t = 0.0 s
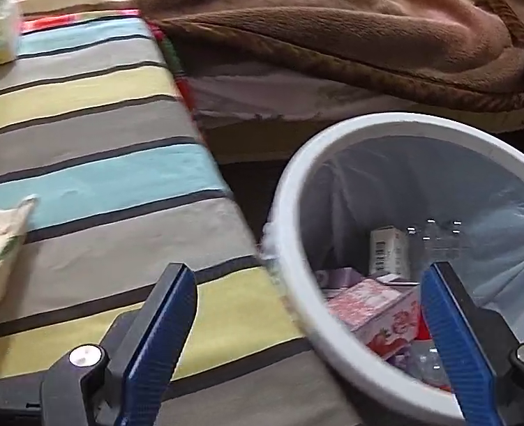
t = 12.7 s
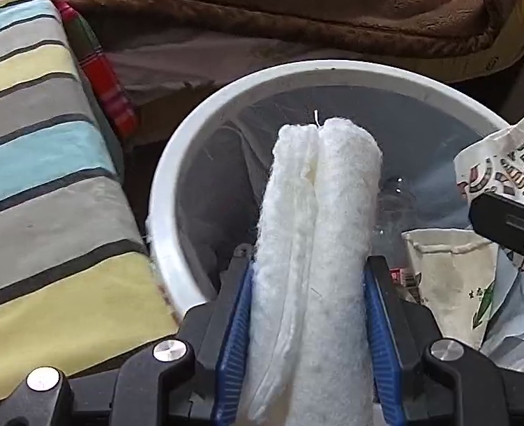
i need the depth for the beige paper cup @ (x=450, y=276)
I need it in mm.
Approx. 268mm.
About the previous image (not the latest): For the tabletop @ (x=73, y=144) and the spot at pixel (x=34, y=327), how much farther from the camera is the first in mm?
Approx. 80mm.
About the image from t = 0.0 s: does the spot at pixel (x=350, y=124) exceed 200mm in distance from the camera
Yes.
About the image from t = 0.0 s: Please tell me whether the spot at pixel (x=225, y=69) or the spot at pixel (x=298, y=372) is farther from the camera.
The spot at pixel (x=225, y=69).
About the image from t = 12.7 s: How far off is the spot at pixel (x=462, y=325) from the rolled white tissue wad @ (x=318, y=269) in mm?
Approx. 197mm.
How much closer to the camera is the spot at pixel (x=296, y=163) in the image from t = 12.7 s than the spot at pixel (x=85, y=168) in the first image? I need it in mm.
127mm.
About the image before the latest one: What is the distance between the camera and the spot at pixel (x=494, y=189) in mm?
Approx. 318mm.
